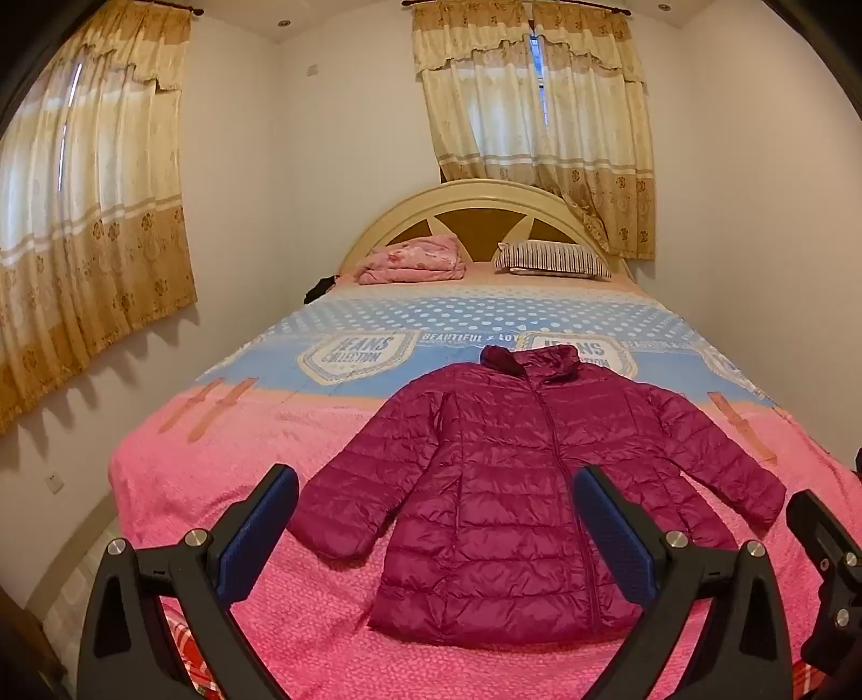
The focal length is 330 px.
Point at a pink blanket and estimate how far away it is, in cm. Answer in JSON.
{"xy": [432, 258], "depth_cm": 163.1}
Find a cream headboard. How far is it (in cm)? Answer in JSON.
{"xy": [486, 212], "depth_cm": 183.4}
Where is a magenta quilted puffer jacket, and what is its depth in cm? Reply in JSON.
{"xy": [477, 450], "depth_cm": 44.9}
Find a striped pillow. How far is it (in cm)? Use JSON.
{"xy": [552, 258], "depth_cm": 160.3}
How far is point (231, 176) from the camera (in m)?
1.528
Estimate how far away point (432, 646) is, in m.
0.248
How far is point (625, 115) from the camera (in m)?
1.309
